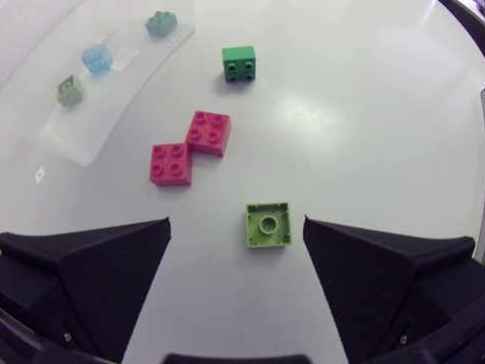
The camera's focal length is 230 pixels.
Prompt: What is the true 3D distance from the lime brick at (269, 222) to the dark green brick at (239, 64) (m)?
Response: About 0.147 metres.

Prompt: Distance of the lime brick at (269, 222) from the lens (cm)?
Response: About 16.4 centimetres.

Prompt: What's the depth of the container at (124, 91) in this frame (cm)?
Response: About 23.7 centimetres.

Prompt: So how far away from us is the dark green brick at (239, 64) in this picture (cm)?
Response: About 20.5 centimetres.

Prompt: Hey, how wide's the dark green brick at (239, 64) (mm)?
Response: About 30 millimetres.

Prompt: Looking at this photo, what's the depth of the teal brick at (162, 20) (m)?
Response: About 0.215 metres.

